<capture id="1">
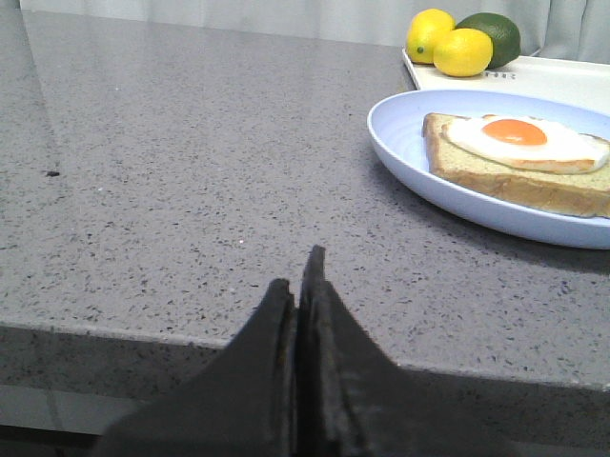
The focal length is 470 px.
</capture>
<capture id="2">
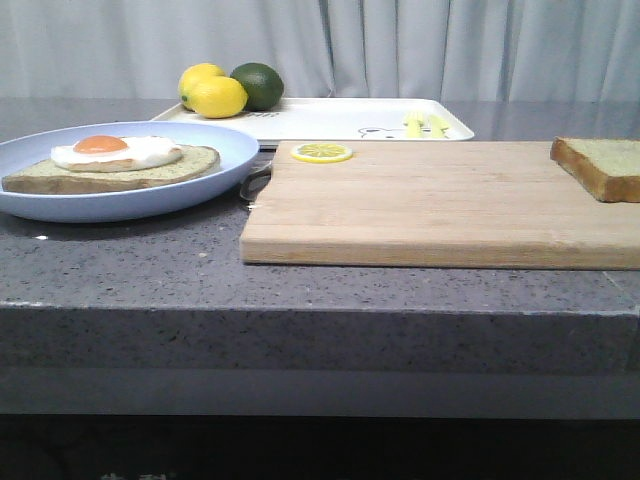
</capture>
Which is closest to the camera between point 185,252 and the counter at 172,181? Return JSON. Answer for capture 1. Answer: {"estimate": "point 185,252"}
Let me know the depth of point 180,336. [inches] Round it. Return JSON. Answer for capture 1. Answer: {"estimate_in": 7}
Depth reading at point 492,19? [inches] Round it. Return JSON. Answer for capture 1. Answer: {"estimate_in": 24}
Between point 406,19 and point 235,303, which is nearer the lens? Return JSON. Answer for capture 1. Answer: {"estimate": "point 235,303"}
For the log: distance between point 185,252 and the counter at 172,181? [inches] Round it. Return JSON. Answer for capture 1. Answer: {"estimate_in": 3}
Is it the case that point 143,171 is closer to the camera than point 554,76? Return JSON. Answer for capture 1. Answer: {"estimate": true}
